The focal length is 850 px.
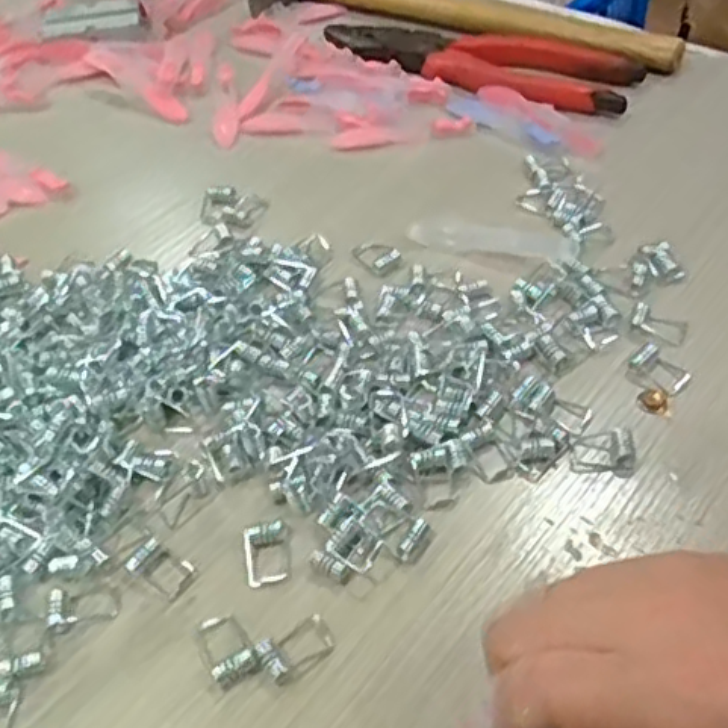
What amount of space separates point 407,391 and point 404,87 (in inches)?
8.96

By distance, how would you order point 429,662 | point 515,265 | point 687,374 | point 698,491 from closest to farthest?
point 429,662, point 698,491, point 687,374, point 515,265

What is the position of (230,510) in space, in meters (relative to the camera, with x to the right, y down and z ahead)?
(-0.048, 0.054, 0.313)

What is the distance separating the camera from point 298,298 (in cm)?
37.9

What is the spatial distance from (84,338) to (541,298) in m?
0.196

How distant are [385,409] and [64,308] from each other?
0.159 metres

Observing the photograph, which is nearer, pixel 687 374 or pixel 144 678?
pixel 144 678

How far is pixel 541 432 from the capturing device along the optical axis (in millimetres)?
314

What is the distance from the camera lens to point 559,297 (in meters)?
0.363

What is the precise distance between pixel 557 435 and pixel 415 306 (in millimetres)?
91

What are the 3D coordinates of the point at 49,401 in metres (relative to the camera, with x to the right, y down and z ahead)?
(-0.124, 0.015, 0.346)

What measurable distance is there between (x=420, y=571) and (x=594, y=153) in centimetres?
25.0

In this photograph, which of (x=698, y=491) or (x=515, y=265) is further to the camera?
(x=515, y=265)

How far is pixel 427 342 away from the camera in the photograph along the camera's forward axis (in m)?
0.352

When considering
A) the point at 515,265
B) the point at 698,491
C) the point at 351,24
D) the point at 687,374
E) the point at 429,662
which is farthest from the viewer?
the point at 351,24

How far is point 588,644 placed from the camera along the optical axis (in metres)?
0.204

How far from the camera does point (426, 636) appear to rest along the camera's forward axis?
0.270 m

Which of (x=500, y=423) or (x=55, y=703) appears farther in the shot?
(x=500, y=423)

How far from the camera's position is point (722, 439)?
12.08 inches

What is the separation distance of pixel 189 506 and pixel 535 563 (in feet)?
0.415

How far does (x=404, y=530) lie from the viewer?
297 millimetres

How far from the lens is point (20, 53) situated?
1.845ft

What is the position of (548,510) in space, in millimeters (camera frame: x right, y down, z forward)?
(65, 52, 296)
